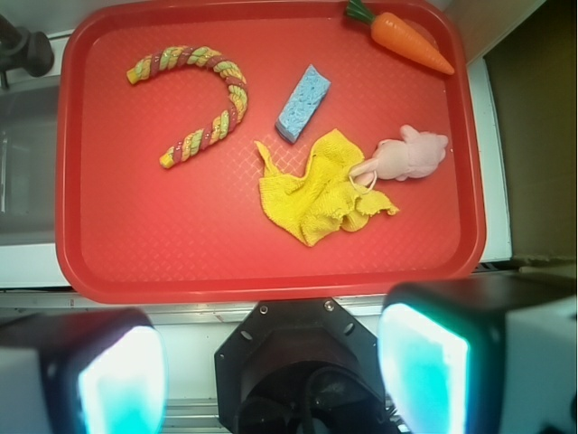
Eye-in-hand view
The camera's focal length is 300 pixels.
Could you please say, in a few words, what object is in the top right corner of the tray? An orange toy carrot
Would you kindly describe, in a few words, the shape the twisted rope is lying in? A curved hook shape
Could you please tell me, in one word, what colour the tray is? Red
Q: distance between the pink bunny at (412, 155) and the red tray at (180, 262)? I get 239 mm.
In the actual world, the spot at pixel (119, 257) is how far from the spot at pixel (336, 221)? About 209 mm, straight-line.
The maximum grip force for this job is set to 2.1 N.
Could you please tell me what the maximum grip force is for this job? The maximum grip force is 2.1 N.
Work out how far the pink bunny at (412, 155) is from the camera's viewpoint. Depth: 267 mm.
